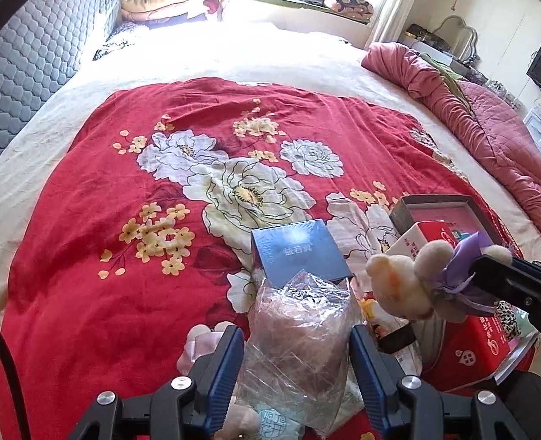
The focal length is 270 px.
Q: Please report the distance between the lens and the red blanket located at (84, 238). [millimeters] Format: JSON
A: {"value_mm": 262}
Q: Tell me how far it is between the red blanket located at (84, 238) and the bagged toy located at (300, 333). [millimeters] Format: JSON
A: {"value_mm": 289}
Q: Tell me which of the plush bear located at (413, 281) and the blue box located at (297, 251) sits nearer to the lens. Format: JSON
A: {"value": "plush bear"}
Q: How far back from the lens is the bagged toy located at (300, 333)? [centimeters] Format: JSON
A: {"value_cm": 10.2}
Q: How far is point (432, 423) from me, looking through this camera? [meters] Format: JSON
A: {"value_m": 0.045}
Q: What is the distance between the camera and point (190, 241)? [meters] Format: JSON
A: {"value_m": 0.288}
